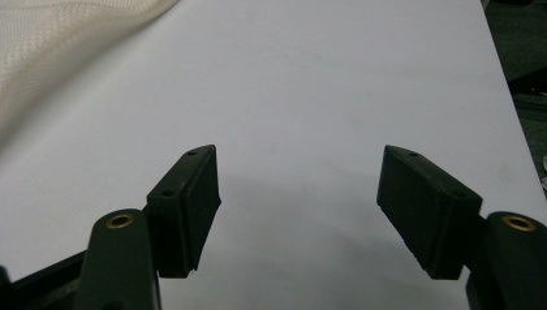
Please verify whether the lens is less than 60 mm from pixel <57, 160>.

no

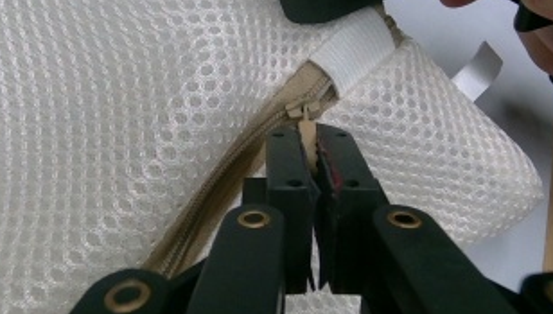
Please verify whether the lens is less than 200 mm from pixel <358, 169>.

yes

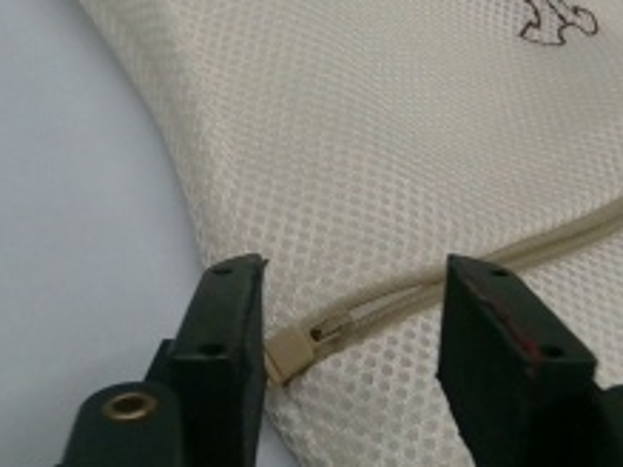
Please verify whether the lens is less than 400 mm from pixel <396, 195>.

yes

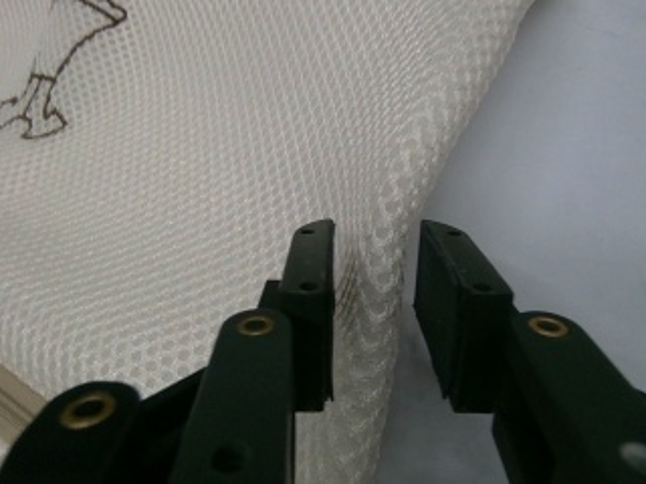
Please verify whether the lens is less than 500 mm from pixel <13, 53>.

yes

